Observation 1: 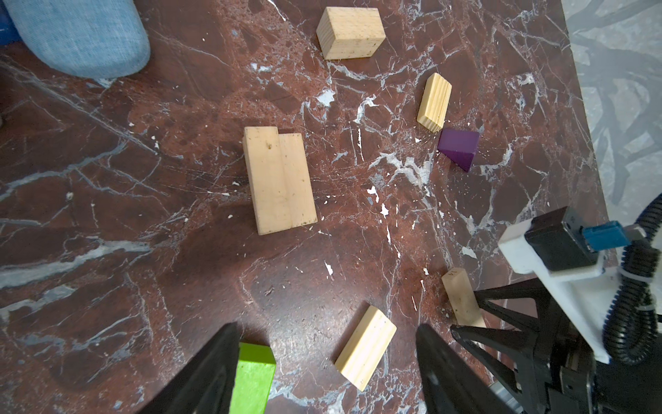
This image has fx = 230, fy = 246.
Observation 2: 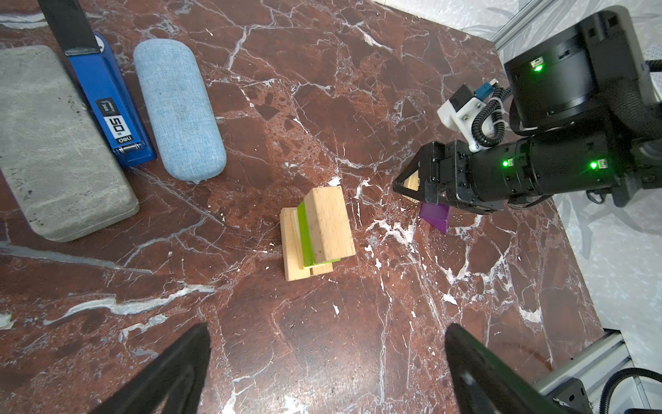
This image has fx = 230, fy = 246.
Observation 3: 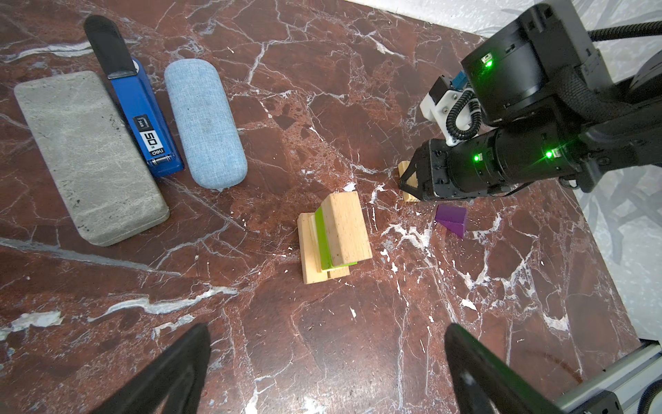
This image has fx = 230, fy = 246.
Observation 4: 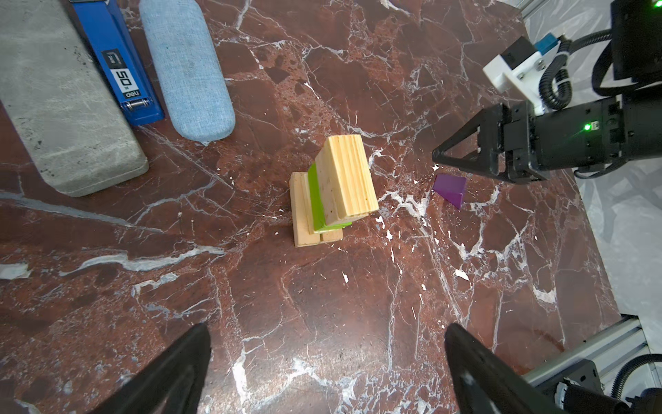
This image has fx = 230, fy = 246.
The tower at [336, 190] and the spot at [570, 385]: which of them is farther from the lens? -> the spot at [570, 385]
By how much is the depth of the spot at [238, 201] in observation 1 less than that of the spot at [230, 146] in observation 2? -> 9.7 centimeters
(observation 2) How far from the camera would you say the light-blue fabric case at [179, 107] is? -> roughly 24.1 centimeters
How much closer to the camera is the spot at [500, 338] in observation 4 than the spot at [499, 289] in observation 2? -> 5.4 centimeters
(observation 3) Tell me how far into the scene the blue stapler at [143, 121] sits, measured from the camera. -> roughly 23.6 centimeters
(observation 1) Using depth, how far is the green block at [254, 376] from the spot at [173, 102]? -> roughly 19.9 centimeters
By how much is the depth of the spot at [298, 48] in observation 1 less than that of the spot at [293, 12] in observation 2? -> 15.9 centimeters
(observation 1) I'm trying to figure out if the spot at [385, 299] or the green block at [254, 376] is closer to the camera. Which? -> the green block at [254, 376]
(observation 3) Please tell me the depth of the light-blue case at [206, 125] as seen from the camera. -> roughly 25.9 centimeters
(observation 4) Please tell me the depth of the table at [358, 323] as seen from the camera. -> roughly 27.7 centimeters
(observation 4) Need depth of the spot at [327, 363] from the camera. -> roughly 25.6 centimeters
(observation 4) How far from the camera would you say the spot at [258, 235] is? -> roughly 25.9 centimeters
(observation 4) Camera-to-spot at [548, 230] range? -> roughly 44.5 centimeters
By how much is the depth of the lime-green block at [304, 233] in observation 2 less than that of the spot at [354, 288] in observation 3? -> 6.7 centimeters
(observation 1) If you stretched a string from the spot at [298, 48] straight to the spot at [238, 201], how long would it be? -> roughly 15.4 centimeters
